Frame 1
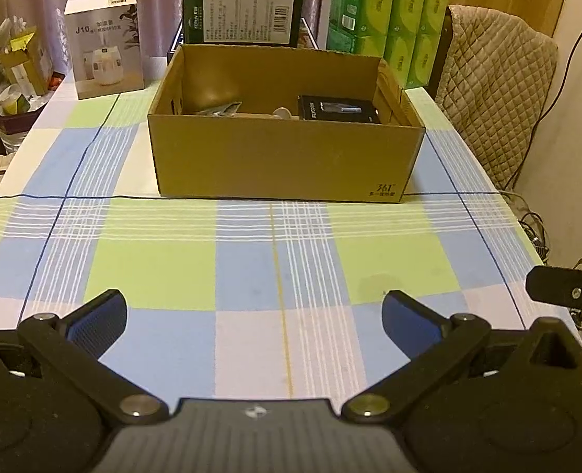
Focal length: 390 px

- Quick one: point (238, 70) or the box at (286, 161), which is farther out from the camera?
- Point (238, 70).
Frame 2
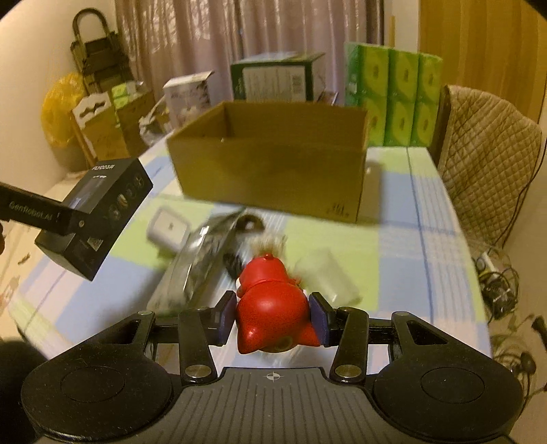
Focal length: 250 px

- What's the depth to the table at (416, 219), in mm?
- 397 mm.
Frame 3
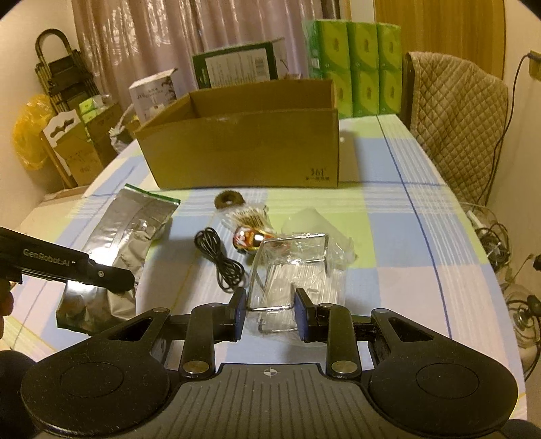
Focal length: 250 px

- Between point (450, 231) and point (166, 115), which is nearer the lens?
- Point (450, 231).
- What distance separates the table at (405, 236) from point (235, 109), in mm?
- 445 mm.
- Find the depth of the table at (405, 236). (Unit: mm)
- 294 mm.
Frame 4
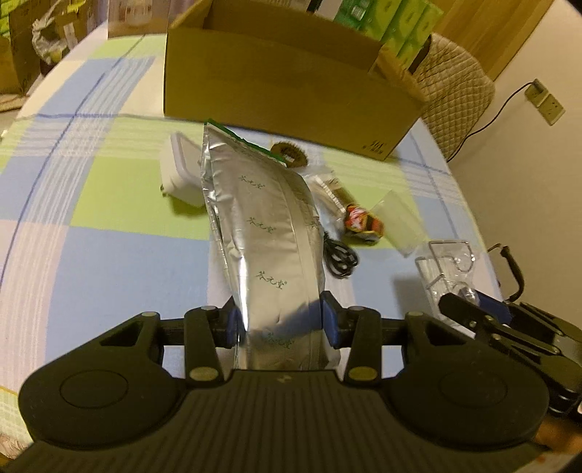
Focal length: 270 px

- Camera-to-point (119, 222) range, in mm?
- 229 mm.
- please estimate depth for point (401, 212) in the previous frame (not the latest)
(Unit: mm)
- 327 mm.
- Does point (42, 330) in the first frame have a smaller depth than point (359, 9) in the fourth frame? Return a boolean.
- True
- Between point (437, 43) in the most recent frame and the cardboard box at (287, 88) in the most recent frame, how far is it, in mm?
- 638 mm.
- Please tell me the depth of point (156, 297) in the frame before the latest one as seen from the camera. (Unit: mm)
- 280 mm.
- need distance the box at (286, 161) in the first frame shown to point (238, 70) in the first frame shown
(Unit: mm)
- 223 mm.
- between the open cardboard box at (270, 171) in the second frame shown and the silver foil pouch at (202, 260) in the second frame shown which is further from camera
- The open cardboard box.
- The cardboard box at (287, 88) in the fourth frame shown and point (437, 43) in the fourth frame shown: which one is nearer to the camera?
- The cardboard box at (287, 88) in the fourth frame shown.
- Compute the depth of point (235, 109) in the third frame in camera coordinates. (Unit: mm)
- 523 mm.
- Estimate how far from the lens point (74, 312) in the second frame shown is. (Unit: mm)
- 299 mm.
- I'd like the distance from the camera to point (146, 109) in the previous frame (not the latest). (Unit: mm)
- 608 mm.
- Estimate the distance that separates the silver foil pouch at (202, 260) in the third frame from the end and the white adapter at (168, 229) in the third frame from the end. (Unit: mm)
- 97 mm.
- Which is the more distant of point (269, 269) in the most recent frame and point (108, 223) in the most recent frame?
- Point (108, 223) in the most recent frame.
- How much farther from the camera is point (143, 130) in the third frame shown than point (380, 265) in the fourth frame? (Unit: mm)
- 65 mm.
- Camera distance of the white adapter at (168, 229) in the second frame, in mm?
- 364 mm.
